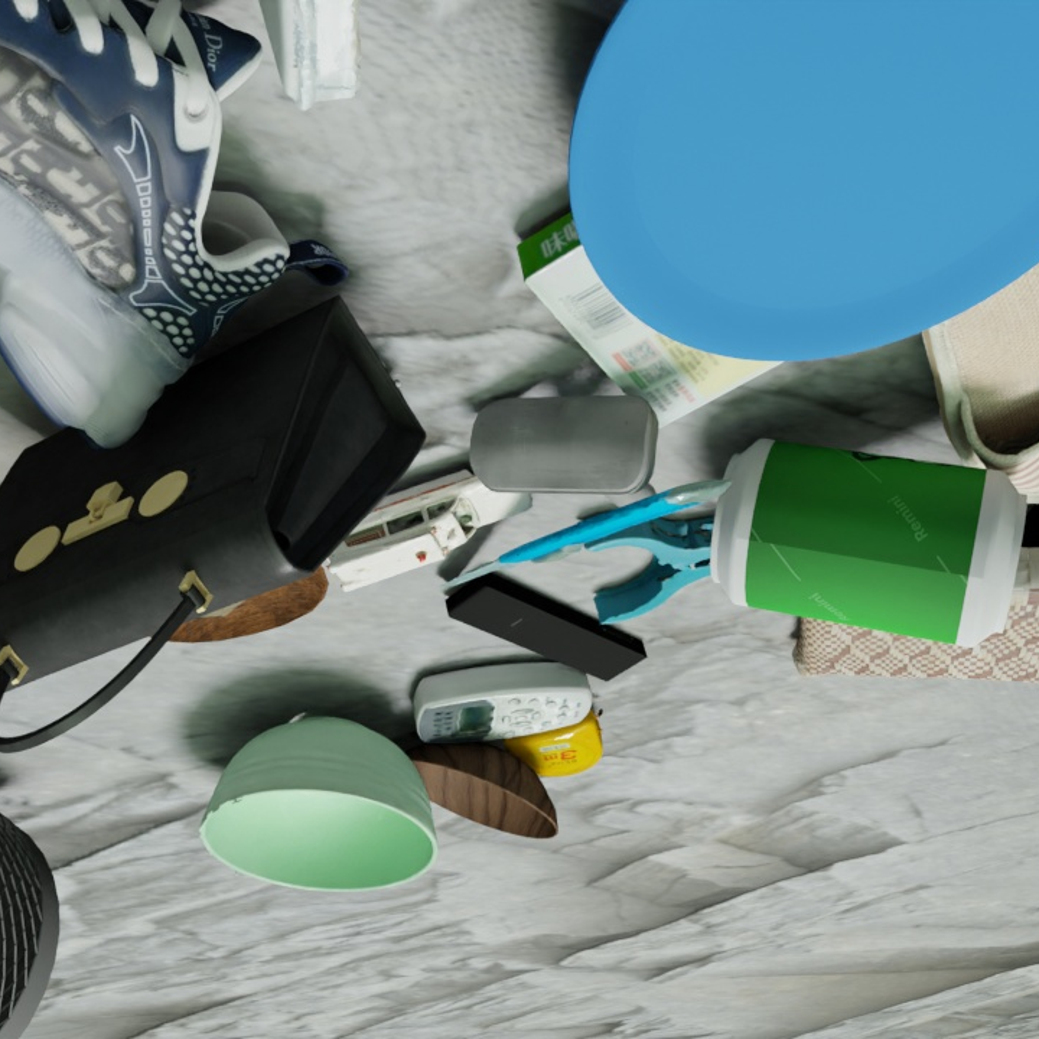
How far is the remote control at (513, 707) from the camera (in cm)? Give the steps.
Opposite edges: (412, 710), (591, 691)
Actual span parallel to the image plane ~ 11.5 cm
Apparent span = sqrt((591 - 412)**2 + (710 - 691)**2) = 180 px
Focal length ~ 1320 px
Depth = focal length * actual span / apparent span = 1320 * 11.5 / 180 = 84.3 cm
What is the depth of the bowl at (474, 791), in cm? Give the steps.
Opposite edges: (407, 752), (555, 810)
Actual span parallel to the image plane ~ 10.7 cm
Apparent span = sqrt((555 - 407)**2 + (810 - 752)**2) = 159 px
Depth = focal length * actual span / apparent span = 1320 * 10.7 / 159 = 88.8 cm
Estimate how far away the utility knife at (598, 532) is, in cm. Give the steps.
Opposite edges: (447, 582), (725, 488)
Actual span parallel to the image plane ~ 14.8 cm
Apparent span = sqrt((725 - 447)**2 + (582 - 488)**2) = 293 px
Depth = focal length * actual span / apparent span = 1320 * 14.8 / 293 = 66.7 cm
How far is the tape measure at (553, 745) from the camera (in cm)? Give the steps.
Opposite edges: (503, 746), (597, 716)
Actual span parallel to the image plane ~ 6.7 cm
Apparent span = sqrt((597 - 503)**2 + (746 - 716)**2) = 99 px
Depth = focal length * actual span / apparent span = 1320 * 6.7 / 99 = 89.3 cm
